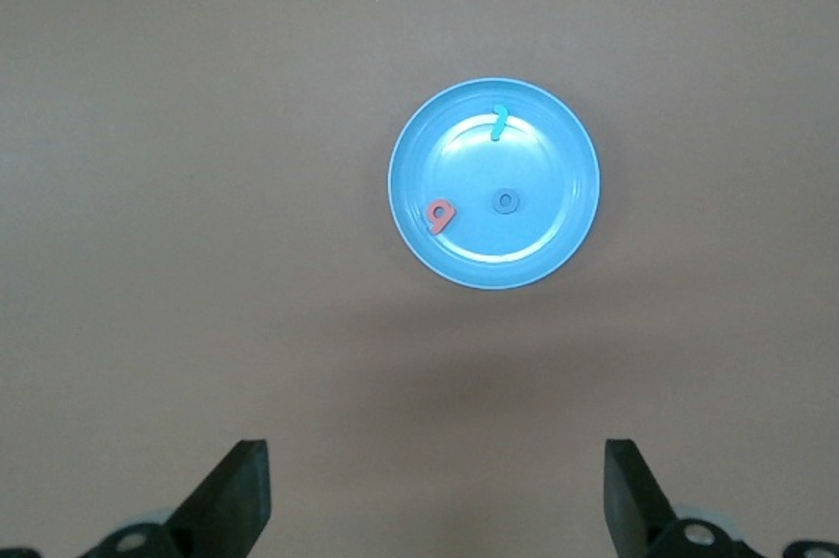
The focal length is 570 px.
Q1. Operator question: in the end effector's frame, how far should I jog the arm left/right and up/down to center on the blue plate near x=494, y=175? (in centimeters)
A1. The gripper should go 2.8 cm to the right and 8.7 cm up.

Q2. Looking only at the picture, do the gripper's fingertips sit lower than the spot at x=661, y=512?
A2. No.

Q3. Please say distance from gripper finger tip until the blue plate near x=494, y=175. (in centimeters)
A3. Around 40.6 cm to the blue plate.

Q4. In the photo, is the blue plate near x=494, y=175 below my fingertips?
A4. No.

